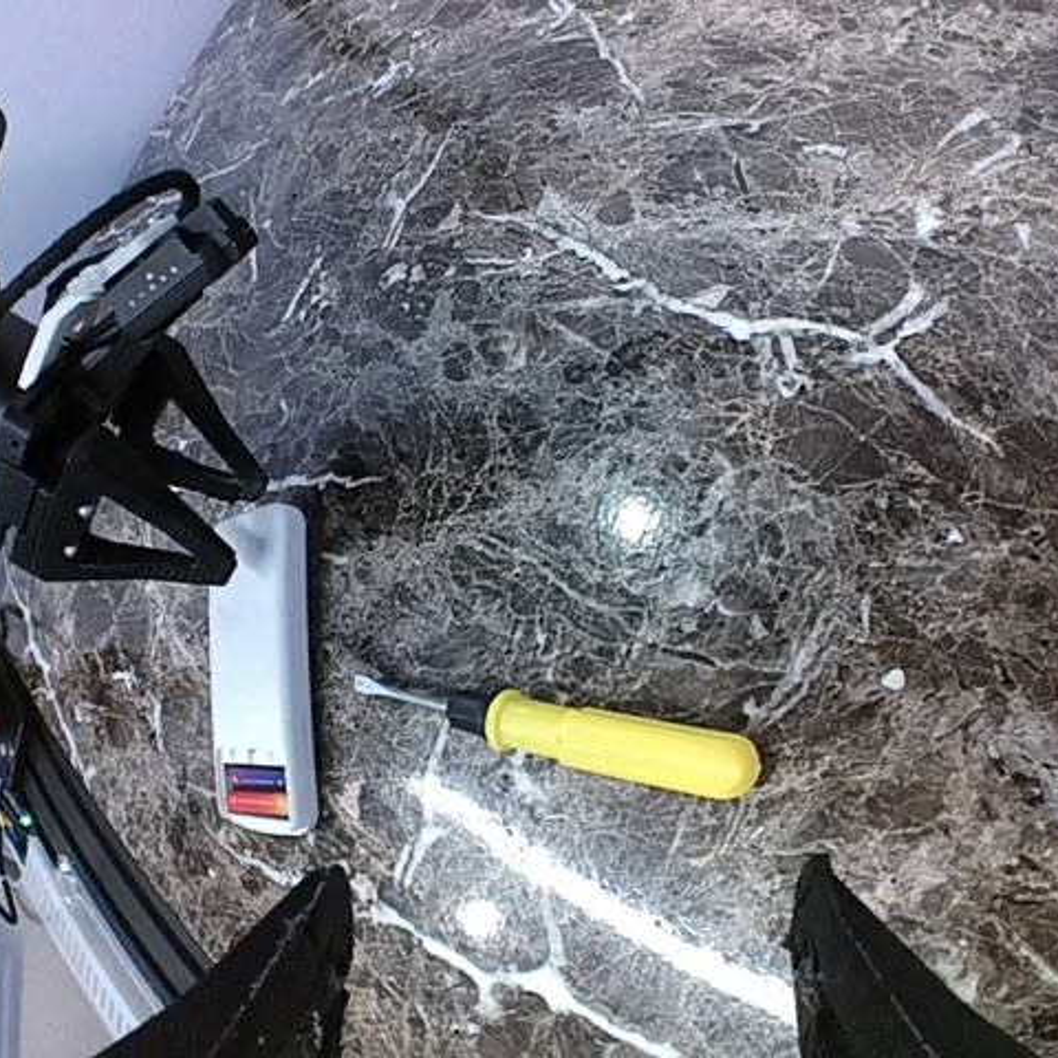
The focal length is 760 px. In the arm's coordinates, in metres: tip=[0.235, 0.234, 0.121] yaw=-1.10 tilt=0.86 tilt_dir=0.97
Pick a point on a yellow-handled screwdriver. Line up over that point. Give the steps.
Yellow-handled screwdriver: pixel (682, 759)
Going straight down, the gripper lands at: (778, 823)
Gap right in the picture: about -0.021 m
Gap up in the picture: about 0.018 m
Picture right, in the arm's axes = (cos(yaw), sin(yaw)) = (cos(-1.10), sin(-1.10)) = (0.454, -0.891)
Picture up, in the arm's axes = (-sin(yaw), cos(yaw)) = (0.891, 0.454)
Move = gap right * picture right + gap up * picture up = -0.021 * (0.454, -0.891) + 0.018 * (0.891, 0.454) = (0.007, 0.027) m
New position = tip + move = (0.235, 0.234) + (0.007, 0.027) = (0.242, 0.261) m
Distance to move = sqrt(0.007^2 + 0.027^2) = 0.028 m
Lined up before moving (within 0.02 m)? 0.028 >= 0.02, so no
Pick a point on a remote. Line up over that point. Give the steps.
Remote: pixel (261, 655)
Going straight down, the gripper lands at: (778, 823)
Gap right in the picture: about -0.197 m
Gap up in the picture: about 0.054 m
Picture right, in the arm's axes = (cos(yaw), sin(yaw)) = (cos(-1.10), sin(-1.10)) = (0.454, -0.891)
Picture up, in the arm's axes = (-sin(yaw), cos(yaw)) = (0.891, 0.454)
Move = gap right * picture right + gap up * picture up = -0.197 * (0.454, -0.891) + 0.054 * (0.891, 0.454) = (-0.041, 0.200) m
New position = tip + move = (0.235, 0.234) + (-0.041, 0.200) = (0.194, 0.434) m
Distance to move = sqrt((-0.041)^2 + 0.200^2) = 0.204 m
Lined up before moving (within 0.02 m)? 0.204 >= 0.02, so no
